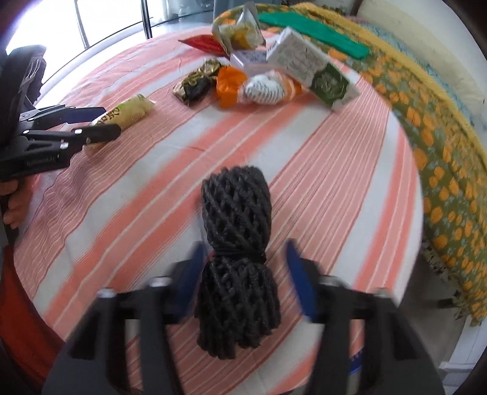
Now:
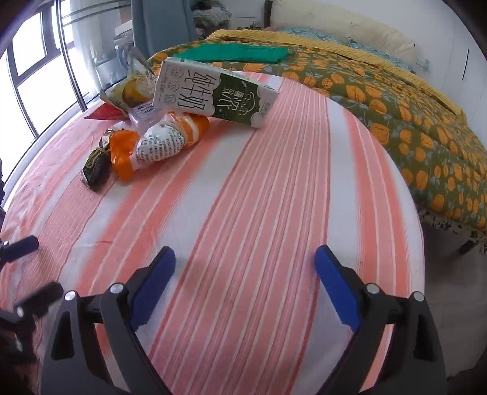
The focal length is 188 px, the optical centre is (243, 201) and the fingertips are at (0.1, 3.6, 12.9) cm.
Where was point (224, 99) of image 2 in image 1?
[321, 79]
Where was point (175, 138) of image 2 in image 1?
[279, 93]
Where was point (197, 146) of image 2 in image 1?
[288, 105]
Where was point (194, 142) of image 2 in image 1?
[289, 101]
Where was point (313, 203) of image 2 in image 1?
[358, 185]
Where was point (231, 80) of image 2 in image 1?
[332, 70]
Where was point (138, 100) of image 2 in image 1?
[242, 46]
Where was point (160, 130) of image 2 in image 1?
[269, 82]
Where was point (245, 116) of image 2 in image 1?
[330, 99]
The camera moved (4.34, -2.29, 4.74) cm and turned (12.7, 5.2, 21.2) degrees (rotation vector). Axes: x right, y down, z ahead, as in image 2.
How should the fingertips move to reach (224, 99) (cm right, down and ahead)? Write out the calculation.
Match in image 1: (321, 79)
Lens distortion: too large to triangulate
Estimated depth ≈ 15.8 cm
Right of the camera ≈ -1.9 cm
Down from the camera ≈ -9.6 cm
Offset = (right, down, depth) - fingertips = (-1.9, -9.6, 15.8) - (0.1, 3.6, 12.9) = (-2.0, -13.2, 2.9) cm
Between the fingers? no
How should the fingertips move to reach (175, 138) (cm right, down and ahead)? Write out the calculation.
Match in image 1: (279, 93)
Lens distortion: too large to triangulate
Estimated depth ≈ 14.8 cm
Right of the camera ≈ -5.9 cm
Down from the camera ≈ -5.4 cm
Offset = (right, down, depth) - fingertips = (-5.9, -5.4, 14.8) - (0.1, 3.6, 12.9) = (-6.0, -9.0, 1.9) cm
Between the fingers? no
